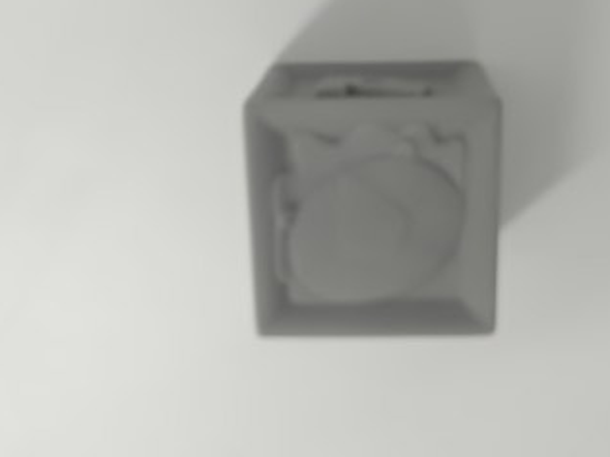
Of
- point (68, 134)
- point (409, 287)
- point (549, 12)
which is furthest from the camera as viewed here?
point (68, 134)

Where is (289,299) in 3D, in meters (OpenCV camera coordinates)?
(-0.003, 0.016, 0.219)

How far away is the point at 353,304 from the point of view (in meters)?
0.219

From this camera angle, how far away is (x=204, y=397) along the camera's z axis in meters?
0.285

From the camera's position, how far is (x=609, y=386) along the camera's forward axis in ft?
0.898

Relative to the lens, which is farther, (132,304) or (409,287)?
(132,304)

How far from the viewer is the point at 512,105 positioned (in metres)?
0.253

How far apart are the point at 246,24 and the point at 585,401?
0.141 m

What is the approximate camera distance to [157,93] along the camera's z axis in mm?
260

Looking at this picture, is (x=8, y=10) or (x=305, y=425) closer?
(x=8, y=10)

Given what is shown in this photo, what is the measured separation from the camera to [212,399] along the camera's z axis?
28.5cm

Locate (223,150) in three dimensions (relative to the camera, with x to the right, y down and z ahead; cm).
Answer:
(-2.2, -2.1, 26.3)

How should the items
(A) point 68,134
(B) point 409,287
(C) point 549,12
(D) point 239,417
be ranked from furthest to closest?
1. (D) point 239,417
2. (A) point 68,134
3. (C) point 549,12
4. (B) point 409,287

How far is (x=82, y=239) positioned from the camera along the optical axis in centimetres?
27.4

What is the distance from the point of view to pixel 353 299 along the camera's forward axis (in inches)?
8.57

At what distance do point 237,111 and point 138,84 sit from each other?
0.026 m

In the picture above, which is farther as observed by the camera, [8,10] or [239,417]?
[239,417]

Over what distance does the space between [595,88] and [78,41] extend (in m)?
0.134

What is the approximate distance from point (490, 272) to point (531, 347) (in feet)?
0.222

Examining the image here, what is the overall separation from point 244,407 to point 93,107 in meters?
0.094

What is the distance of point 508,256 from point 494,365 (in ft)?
0.107

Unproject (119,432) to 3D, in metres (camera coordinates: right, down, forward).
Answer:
(-0.054, 0.059, 0.291)

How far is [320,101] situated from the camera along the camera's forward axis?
20.7 centimetres
